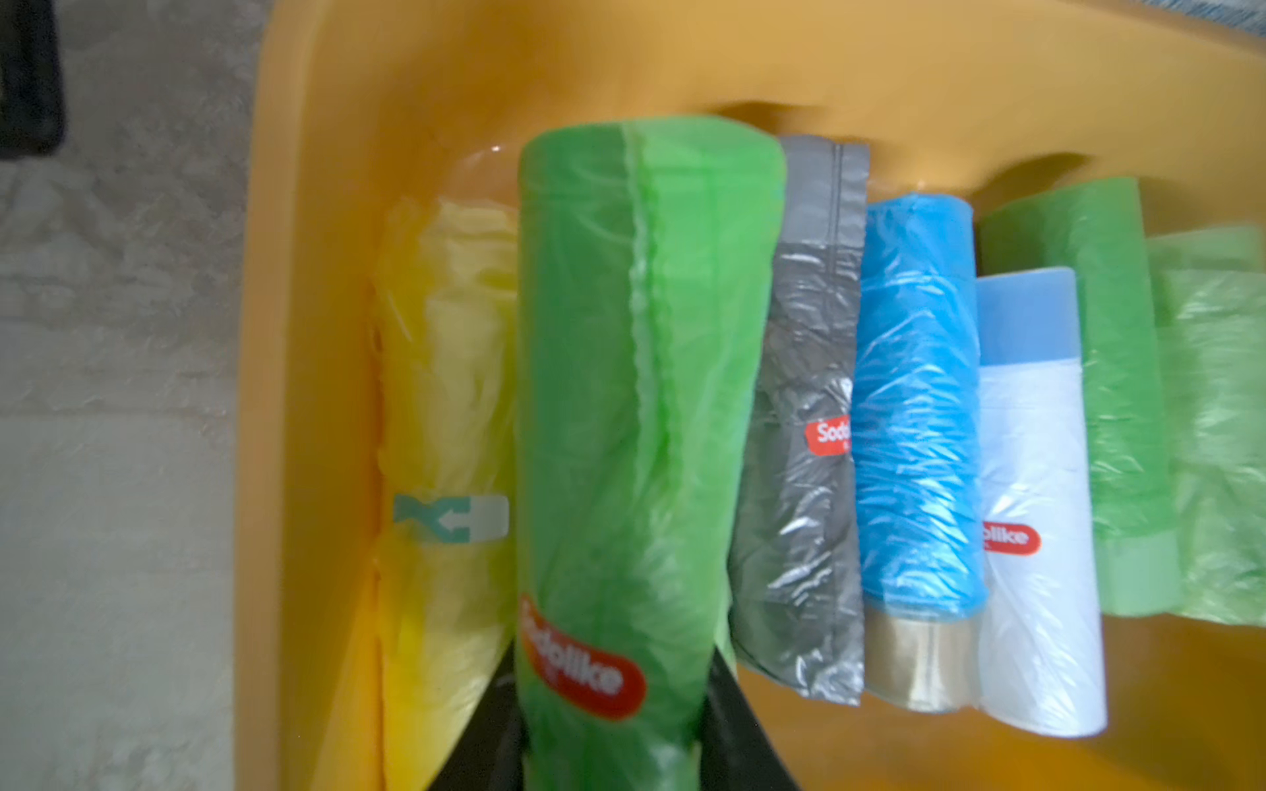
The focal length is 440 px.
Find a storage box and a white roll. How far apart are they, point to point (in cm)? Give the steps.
Storage box: pixel (999, 100), depth: about 13.6 cm
White roll: pixel (1044, 690), depth: about 14.5 cm
Gap in the image plane: about 17.8 cm
Depth gap = 14.5 - 13.6 = 0.9 cm
Total distance = sqrt(gap in the image plane^2 + depth gap^2) = sqrt(17.8^2 + 0.9^2) = 17.8 cm
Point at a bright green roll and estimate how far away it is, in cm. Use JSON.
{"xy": [653, 202], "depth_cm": 5.6}
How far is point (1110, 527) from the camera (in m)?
0.154
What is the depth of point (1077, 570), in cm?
14.7
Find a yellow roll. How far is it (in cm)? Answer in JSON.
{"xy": [446, 287], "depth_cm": 10.2}
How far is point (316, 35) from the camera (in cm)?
7.6
